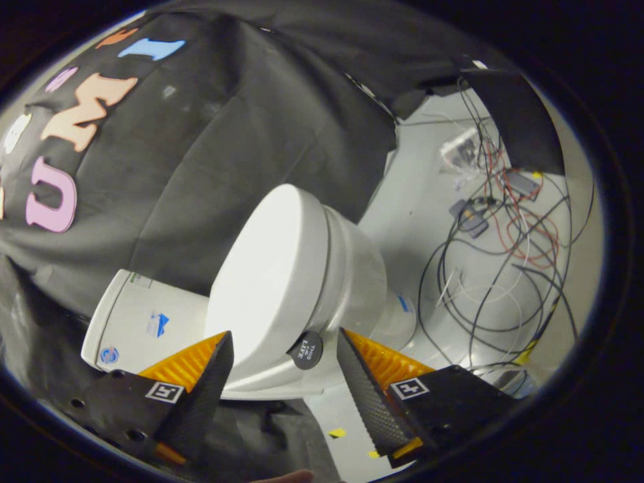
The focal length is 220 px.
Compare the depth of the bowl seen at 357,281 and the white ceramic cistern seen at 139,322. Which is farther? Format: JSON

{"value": "white ceramic cistern"}

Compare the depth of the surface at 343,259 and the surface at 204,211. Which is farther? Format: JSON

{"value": "surface at 204,211"}

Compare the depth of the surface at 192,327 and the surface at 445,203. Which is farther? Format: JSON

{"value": "surface at 445,203"}

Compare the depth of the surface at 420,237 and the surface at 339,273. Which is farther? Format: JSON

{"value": "surface at 420,237"}

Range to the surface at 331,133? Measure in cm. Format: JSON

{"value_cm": 69}

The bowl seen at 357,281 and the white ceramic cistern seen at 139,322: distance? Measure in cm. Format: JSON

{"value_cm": 47}

